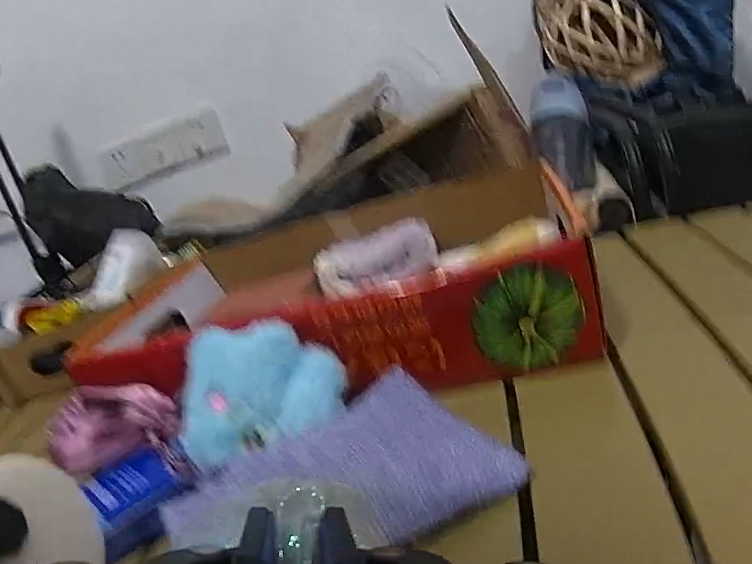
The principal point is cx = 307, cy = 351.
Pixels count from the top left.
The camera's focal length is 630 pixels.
(1) How many centimeters is the light-blue plush toy from the camera along each axis? The axes are x right, y up, z backward; give signed x, y, z.
Solution: [-1.9, -0.6, -29.2]
(2) Find the blue tissue pack in the camera frame (x right, y up, z backward) and report its coordinates in centimeters.
Solution: [-8.3, -5.8, -29.8]
(3) Where would the purple cloth pouch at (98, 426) be in the camera's coordinate system (x right, y up, z backward)? Give x, y, z in centimeters.
Solution: [-11.0, -2.9, -34.2]
